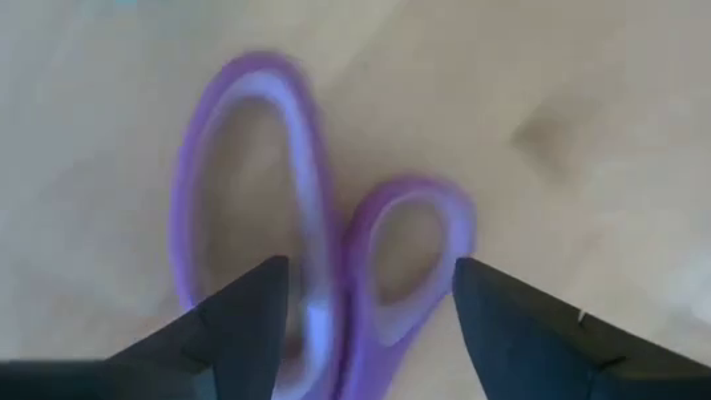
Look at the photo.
[request] Of the spot at pixel (665,110) and the purple-handled scissors seen at (301,242), which sits deeper in the scene? Answer in a sentence.
[reply] It's the spot at pixel (665,110).
[request] Where along the depth axis is the spot at pixel (352,189), counting from the camera? Answer in a sentence.
[reply] It's 10.6 centimetres away.
[request] What's the camera's distance to the spot at pixel (136,165)? Answer in a sentence.
[reply] It's roughly 9.0 centimetres from the lens.
[request] distance from camera to the spot at pixel (475,51)? Tell me briefly.
[reply] 11.1 centimetres, roughly.
[request] i need the depth for the spot at pixel (72,209)
Answer in a sentence.
[reply] Its depth is about 8.7 centimetres.
[request] How much depth separates the spot at pixel (514,398) from the spot at pixel (637,285)? Answer in a sentence.
[reply] It's 6.5 centimetres deeper.
[request] Estimate how far the spot at pixel (514,398) lies from the purple-handled scissors seen at (301,242) in the physical scene. Tell me briefly.
[reply] Best guess: 5.4 centimetres.
